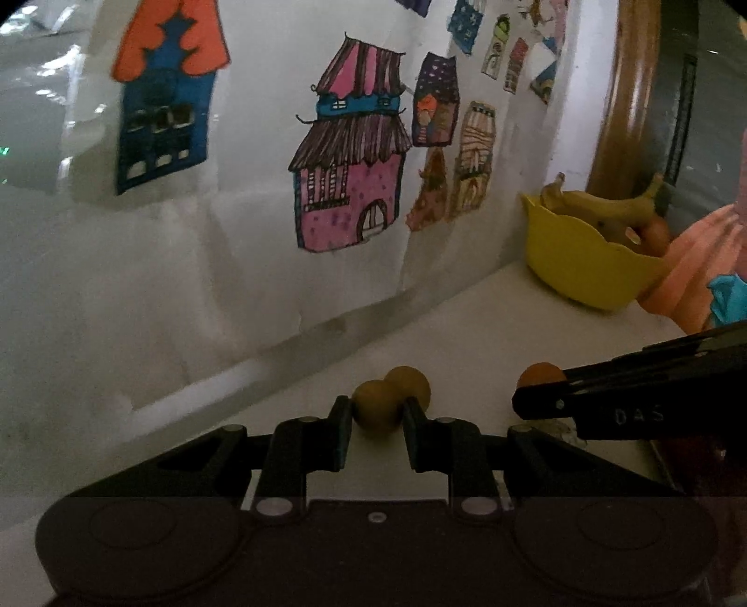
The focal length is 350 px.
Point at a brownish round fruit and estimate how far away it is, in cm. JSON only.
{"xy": [411, 382], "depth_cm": 17.2}
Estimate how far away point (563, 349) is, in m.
0.296
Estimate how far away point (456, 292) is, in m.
0.352
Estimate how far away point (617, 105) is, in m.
0.365
